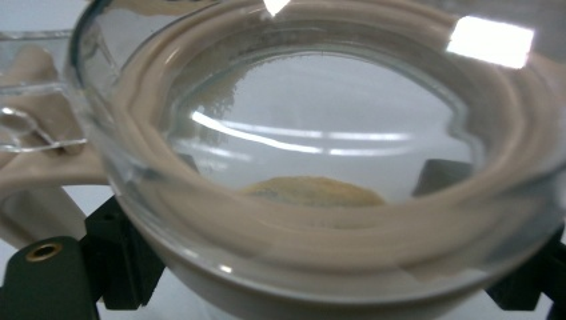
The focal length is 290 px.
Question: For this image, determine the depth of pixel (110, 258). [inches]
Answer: 2.7 inches

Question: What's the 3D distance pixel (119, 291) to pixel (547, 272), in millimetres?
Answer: 103 millimetres

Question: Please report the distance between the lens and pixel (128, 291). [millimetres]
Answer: 69 millimetres

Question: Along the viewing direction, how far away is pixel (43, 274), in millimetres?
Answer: 56 millimetres

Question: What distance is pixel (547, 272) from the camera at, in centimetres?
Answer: 6.9 centimetres

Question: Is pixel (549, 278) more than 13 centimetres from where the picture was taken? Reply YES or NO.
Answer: NO

